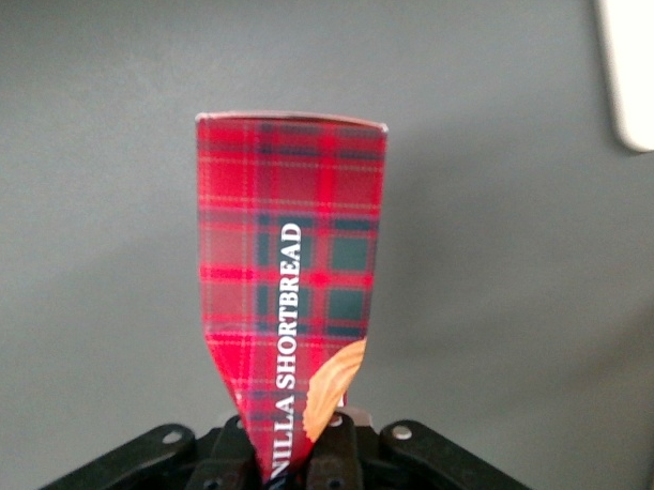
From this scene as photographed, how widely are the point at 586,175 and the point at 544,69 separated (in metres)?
0.111

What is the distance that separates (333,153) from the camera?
8.6cm

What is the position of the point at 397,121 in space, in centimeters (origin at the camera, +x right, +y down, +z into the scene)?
(6.4, -11.1, 37.6)

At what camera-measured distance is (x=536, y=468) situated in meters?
0.489

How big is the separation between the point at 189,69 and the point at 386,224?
22.2cm

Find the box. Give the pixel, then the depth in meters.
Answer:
(291, 277), 0.091 meters

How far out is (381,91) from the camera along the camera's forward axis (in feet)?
1.208

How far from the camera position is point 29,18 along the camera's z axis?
1.103 ft

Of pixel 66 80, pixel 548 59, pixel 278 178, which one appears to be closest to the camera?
pixel 278 178

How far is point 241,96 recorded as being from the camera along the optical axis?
36.1 cm

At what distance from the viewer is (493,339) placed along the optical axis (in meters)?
0.440

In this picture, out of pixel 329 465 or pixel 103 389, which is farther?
pixel 103 389

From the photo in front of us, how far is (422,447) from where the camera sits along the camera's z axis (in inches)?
3.97

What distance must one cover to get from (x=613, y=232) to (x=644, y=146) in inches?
3.38

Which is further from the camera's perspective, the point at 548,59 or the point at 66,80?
the point at 548,59

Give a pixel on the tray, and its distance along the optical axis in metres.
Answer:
(636, 69), 0.375 metres

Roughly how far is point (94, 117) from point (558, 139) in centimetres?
41.9

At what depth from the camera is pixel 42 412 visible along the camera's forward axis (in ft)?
1.393

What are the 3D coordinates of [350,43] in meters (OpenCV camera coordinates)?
(0.020, -0.172, 0.356)
